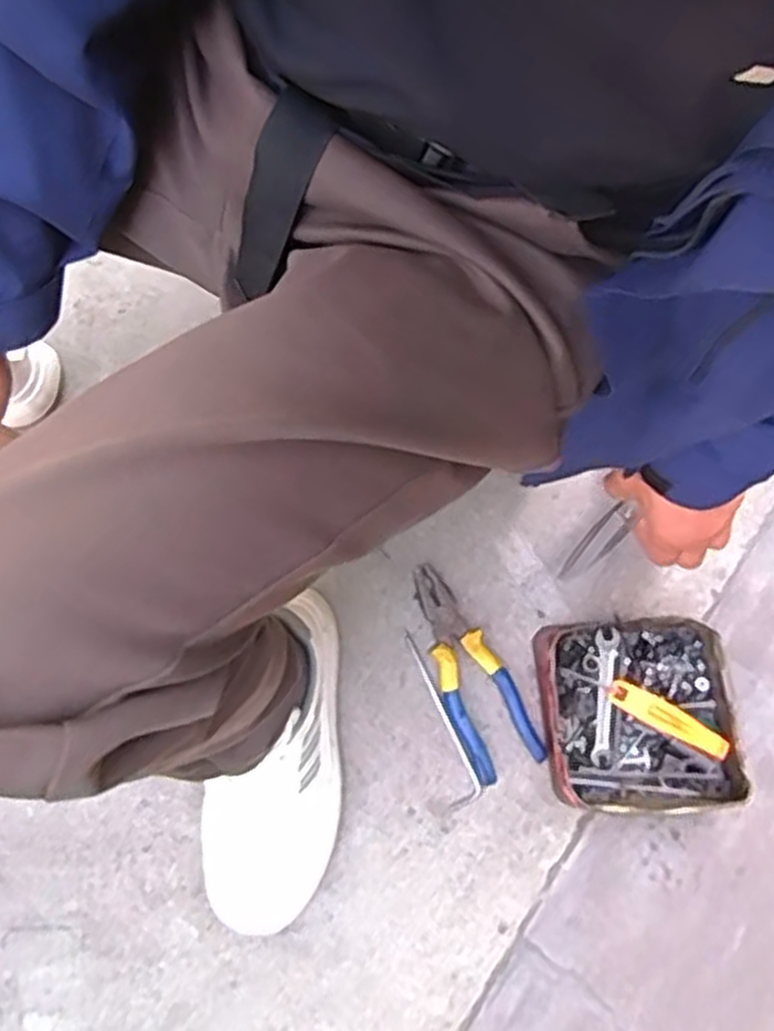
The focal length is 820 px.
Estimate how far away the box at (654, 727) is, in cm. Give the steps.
Edges: (542, 716), (734, 716)
True size across the view ≈ 17.5 cm
Size in the image = 734 - 542 = 192 px
Distance from the camera = focal length × true size / size in the image = 820 × 17.5 / 192 = 74.7 cm
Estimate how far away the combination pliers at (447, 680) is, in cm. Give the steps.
Edges: (419, 566), (543, 762)
True size across the view ≈ 21.8 cm
Size in the image = √((543 - 419)² + (762 - 566)²) = 232 px
Distance from the camera = focal length × true size / size in the image = 820 × 21.8 / 232 = 77.1 cm
